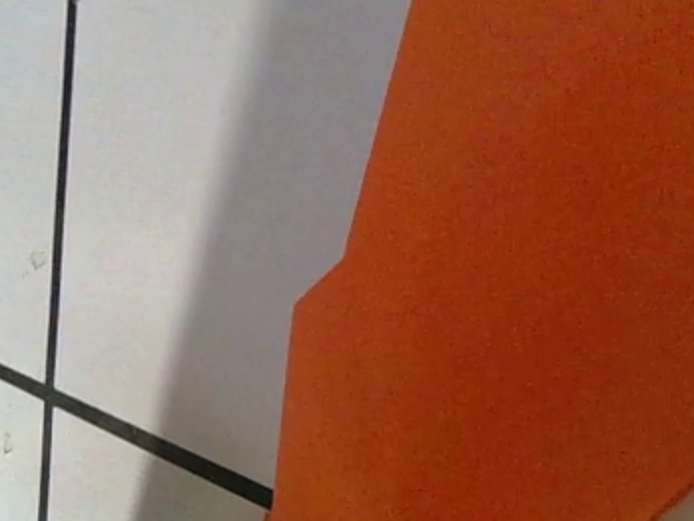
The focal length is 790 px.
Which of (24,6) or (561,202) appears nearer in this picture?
(561,202)

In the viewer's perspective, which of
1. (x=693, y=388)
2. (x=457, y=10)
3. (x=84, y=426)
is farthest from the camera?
(x=84, y=426)

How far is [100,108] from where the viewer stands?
0.538 feet

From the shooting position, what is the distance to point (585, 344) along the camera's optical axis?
9.0 cm

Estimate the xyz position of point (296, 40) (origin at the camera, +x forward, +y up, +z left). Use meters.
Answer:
(0.129, 0.035, 0.008)

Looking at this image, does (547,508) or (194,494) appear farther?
(194,494)

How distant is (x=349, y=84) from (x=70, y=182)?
0.258ft

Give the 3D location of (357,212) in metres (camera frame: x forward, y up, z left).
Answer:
(0.118, 0.007, -0.002)

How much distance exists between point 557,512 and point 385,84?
64mm

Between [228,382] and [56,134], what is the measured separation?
0.074 meters

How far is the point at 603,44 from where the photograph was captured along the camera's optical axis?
0.092 metres

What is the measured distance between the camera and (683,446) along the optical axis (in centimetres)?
8.2

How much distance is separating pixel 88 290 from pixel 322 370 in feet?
0.226

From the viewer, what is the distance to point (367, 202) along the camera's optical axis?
0.117 meters

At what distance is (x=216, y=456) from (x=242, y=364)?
19mm

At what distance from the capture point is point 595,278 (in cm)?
9.0

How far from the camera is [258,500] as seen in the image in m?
0.134

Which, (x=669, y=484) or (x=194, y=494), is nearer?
(x=669, y=484)

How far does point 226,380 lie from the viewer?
0.139m

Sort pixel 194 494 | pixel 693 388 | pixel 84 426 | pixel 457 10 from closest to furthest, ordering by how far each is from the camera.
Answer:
pixel 693 388 < pixel 457 10 < pixel 194 494 < pixel 84 426

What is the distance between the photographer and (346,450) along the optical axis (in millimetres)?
117

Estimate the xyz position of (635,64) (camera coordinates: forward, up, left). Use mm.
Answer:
(89, 21, -32)

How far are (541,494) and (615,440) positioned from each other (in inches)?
0.47
